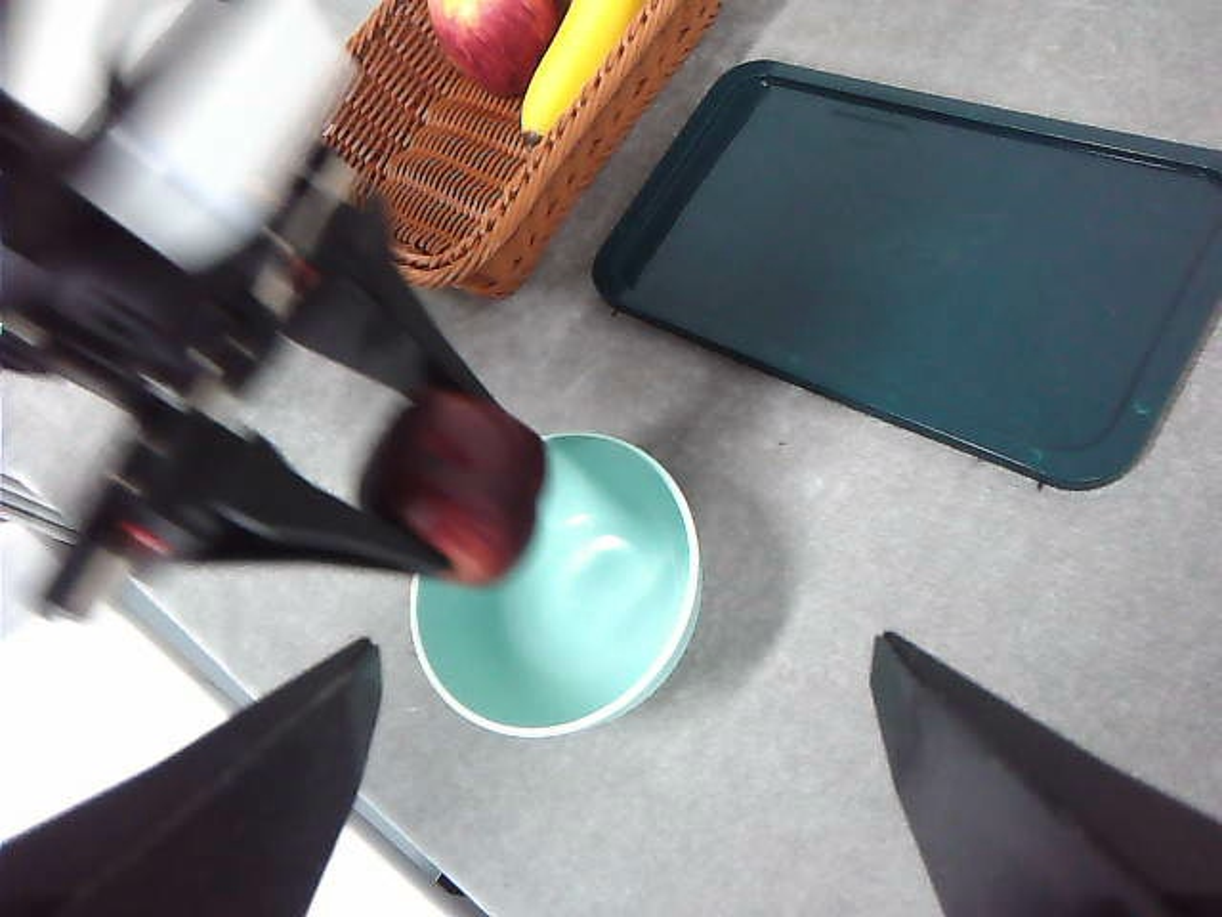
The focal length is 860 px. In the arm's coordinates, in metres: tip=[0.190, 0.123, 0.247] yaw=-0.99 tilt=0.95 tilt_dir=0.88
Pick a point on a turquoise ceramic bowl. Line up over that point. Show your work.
Turquoise ceramic bowl: pixel (554, 650)
Going straight down, the gripper lands at: (860, 837)
Error right in the picture ≈ -0.121 m
Error up in the picture ≈ 0.077 m
Picture right, in the arm's axes = (cos(yaw), sin(yaw)) = (cos(-0.99), sin(-0.99)) = (0.549, -0.836)
Picture up, in the arm's axes = (-sin(yaw), cos(yaw)) = (0.836, 0.549)
Move = error right × picture right + error up × picture up = -0.121 × (0.549, -0.836) + 0.077 × (0.836, 0.549) = (-0.002, 0.143) m
New position = tip + move = (0.190, 0.123) + (-0.002, 0.143) = (0.188, 0.266) m
Distance to move = √((-0.002)² + 0.143²) = 0.143 m
Lined up before moving (within 0.02 m)? 0.143 ≥ 0.02, so no
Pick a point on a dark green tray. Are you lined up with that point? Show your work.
Dark green tray: pixel (995, 277)
Going straight down, the gripper lands at: (860, 837)
Error right in the picture ≈ 0.086 m
Error up in the picture ≈ 0.218 m
Picture right, in the arm's axes = (cos(yaw), sin(yaw)) = (cos(-0.99), sin(-0.99)) = (0.549, -0.836)
Picture up, in the arm's axes = (-sin(yaw), cos(yaw)) = (0.836, 0.549)
Move = error right × picture right + error up × picture up = 0.086 × (0.549, -0.836) + 0.218 × (0.836, 0.549) = (0.229, 0.048) m
New position = tip + move = (0.190, 0.123) + (0.229, 0.048) = (0.419, 0.171) m
Distance to move = √(0.229² + 0.048²) = 0.234 m
Lined up (within 0.02 m)? 0.234 ≥ 0.02, so no
